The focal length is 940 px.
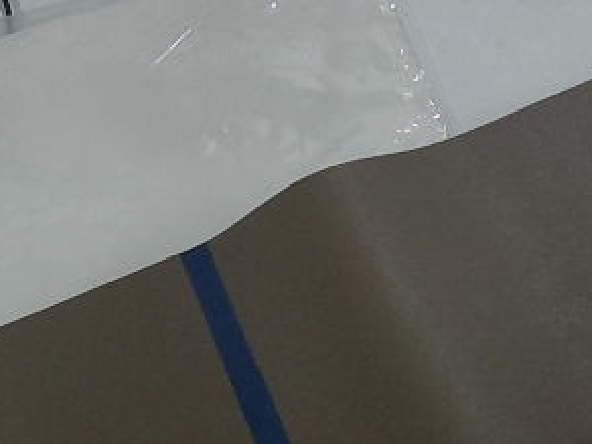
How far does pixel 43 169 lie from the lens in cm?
50.3

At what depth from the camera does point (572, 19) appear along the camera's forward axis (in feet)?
1.674

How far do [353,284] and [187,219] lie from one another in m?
0.178

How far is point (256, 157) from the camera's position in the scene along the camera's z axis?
0.486m

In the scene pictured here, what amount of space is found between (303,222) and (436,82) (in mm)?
203

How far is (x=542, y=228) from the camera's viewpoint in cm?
31.0

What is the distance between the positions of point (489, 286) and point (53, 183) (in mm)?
275

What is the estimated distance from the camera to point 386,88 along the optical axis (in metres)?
0.500

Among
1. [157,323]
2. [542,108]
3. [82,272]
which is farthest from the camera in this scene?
[82,272]

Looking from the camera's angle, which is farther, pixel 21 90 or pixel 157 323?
pixel 21 90

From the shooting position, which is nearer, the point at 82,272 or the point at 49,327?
the point at 49,327

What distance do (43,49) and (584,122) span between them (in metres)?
0.343

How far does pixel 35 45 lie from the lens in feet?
1.855

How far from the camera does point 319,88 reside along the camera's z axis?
50.7cm

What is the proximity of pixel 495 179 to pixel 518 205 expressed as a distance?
0.51 inches

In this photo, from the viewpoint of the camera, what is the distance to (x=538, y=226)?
311 millimetres

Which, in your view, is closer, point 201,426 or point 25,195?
point 201,426

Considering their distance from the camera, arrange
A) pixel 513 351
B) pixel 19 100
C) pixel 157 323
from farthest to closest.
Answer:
pixel 19 100 > pixel 157 323 > pixel 513 351

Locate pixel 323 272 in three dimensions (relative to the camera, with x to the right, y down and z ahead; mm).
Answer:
(9, 17, 312)

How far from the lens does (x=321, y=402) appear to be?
0.285 meters

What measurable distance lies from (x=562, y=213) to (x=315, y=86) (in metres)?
0.222

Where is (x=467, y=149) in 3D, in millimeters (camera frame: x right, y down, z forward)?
(58, -24, 333)

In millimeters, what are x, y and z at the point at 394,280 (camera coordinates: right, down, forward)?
(32, 19, 306)
